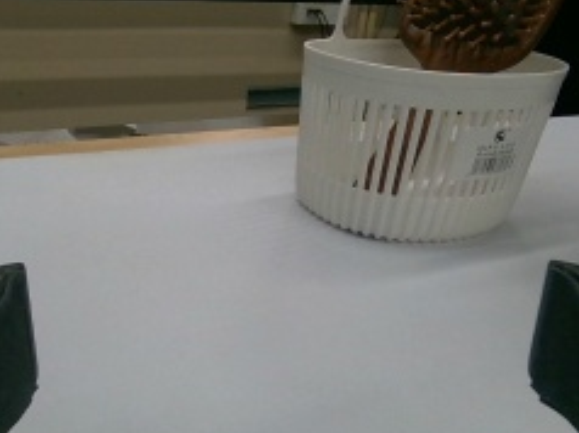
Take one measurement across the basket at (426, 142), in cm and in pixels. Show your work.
Physical span ≈ 15.2 cm
Opposite edges: (306, 63), (521, 185)
Apparent span = √((521 - 306)² + (185 - 63)²) = 247 px
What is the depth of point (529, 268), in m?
0.300
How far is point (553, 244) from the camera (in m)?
0.328
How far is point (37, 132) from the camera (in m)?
1.409
